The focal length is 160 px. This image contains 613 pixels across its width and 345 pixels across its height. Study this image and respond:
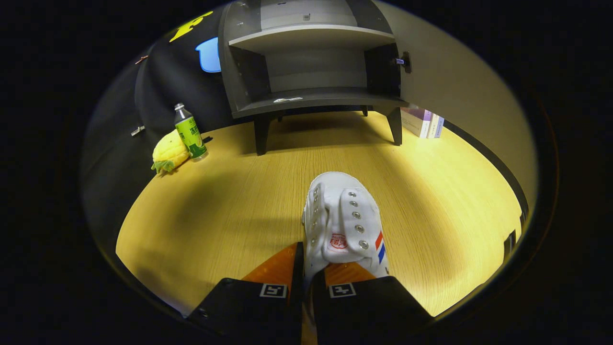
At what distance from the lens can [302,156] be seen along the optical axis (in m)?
0.33

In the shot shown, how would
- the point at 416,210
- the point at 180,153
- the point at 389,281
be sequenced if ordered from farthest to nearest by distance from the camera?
the point at 180,153
the point at 416,210
the point at 389,281

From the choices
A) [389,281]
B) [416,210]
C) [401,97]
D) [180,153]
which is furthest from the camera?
[180,153]

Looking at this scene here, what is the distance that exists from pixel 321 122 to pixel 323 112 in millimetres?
132

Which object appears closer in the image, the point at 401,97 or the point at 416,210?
the point at 416,210

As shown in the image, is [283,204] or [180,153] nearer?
[283,204]

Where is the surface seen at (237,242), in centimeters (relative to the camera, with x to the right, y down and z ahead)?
(-10.2, 10.2, 18.5)

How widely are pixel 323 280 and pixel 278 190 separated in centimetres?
19.8

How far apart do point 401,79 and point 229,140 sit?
52.6 centimetres

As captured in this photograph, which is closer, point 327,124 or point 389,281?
point 389,281

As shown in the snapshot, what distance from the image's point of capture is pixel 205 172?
13.05 inches

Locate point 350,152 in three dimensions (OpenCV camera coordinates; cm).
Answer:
(8.9, -6.7, 33.3)

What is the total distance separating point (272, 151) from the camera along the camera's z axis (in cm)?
36.8

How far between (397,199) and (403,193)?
19 millimetres

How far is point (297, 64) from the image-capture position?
401 millimetres

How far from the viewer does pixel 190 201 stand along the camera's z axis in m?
0.25

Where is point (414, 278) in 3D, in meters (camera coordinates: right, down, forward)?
(0.124, 0.136, 0.115)

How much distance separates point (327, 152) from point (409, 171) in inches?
7.08

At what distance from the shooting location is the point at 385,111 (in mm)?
287

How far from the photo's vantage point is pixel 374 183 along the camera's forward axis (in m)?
0.25

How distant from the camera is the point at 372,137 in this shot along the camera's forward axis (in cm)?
38.1

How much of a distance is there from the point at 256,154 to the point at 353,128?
0.29 metres

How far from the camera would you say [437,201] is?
0.20 metres
